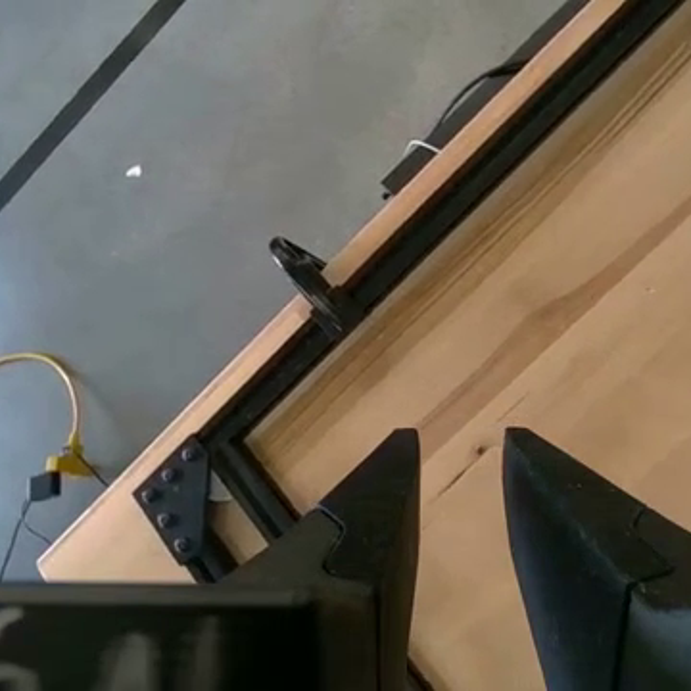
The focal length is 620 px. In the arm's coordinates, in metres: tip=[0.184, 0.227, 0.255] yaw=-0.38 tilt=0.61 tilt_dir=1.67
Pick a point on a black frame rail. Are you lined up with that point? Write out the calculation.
Black frame rail: at (169, 496)
Spot straight below the gripper: (571, 464)
Gap right in the picture ≈ -0.254 m
Gap up in the picture ≈ -0.021 m
Picture right, in the arm's axes = (cos(yaw), sin(yaw)) = (cos(-0.38), sin(-0.38)) = (0.929, -0.371)
Picture up, in the arm's axes = (-sin(yaw), cos(yaw)) = (0.371, 0.929)
Move = gap right * picture right + gap up * picture up = -0.254 * (0.929, -0.371) + (-0.021) * (0.371, 0.929) = (-0.244, 0.075) m
Target = tip + move = (0.184, 0.227) + (-0.244, 0.075) = (-0.060, 0.302) m
Length of the move = sqrt((-0.244)^2 + 0.075^2) = 0.255 m
Lined up (within 0.02 m)? 0.255 >= 0.02, so no
